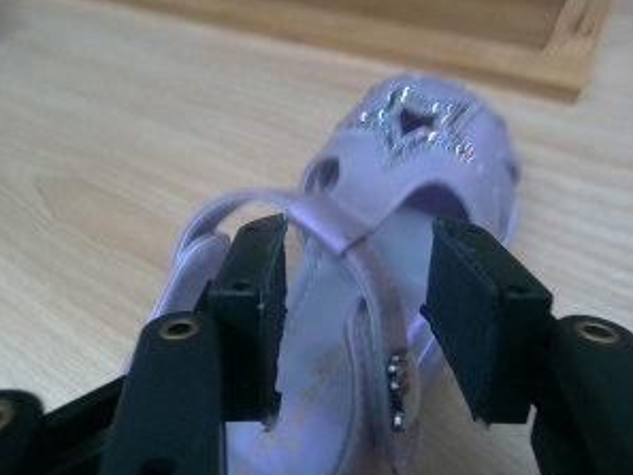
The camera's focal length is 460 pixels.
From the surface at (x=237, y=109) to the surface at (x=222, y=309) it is 18 cm.
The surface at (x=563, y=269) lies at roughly 16 cm from the camera.
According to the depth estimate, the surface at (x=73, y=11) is 31 cm from the camera.
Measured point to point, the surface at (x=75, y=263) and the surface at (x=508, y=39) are 23 cm apart.
